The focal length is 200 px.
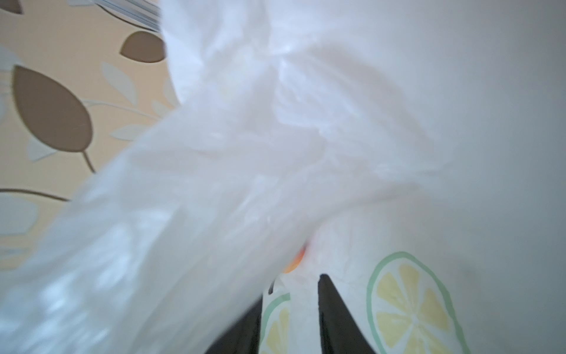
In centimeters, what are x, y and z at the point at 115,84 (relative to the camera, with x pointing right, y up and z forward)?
(-30.2, 15.2, 35.5)

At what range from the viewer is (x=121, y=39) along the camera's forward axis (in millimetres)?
369

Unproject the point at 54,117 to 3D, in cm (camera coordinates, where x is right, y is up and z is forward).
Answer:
(-35.1, 8.2, 30.2)

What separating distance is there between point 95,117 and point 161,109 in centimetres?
10.0

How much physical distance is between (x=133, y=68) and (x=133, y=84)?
0.030 m

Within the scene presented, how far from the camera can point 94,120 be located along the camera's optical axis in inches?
12.94

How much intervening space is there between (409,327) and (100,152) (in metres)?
0.445

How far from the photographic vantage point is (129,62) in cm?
37.3

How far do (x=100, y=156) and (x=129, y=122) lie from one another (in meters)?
0.071

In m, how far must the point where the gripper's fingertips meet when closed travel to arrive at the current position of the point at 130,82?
0.450

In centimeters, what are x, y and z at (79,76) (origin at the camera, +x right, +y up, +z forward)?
(-33.8, 15.2, 32.6)

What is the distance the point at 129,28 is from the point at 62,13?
90 millimetres

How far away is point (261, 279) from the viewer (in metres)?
0.147

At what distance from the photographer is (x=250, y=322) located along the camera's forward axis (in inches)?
2.85

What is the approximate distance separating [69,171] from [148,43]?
26.6 centimetres

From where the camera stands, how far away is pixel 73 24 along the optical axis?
0.336 meters

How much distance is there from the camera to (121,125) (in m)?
0.349

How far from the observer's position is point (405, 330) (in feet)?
0.409

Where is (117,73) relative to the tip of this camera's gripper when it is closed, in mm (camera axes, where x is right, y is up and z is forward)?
(-303, 222, 264)

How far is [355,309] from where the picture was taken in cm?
14.0
